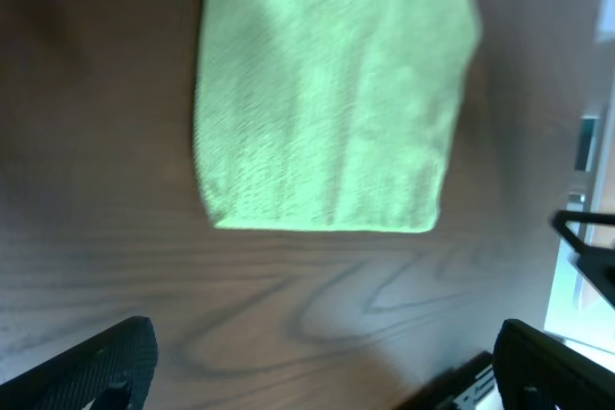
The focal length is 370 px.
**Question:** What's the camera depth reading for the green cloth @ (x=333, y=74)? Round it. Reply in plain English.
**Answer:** 28 centimetres from the camera.

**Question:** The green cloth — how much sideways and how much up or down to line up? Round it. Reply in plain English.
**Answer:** I'd say 1 centimetre right and 4 centimetres up.

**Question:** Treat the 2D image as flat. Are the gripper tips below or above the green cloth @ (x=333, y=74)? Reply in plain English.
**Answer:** The gripper tips appear below the green cloth @ (x=333, y=74) in the 2D image.

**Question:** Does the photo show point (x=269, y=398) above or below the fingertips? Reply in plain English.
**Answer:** Point (x=269, y=398) appears below the fingertips in the photo.

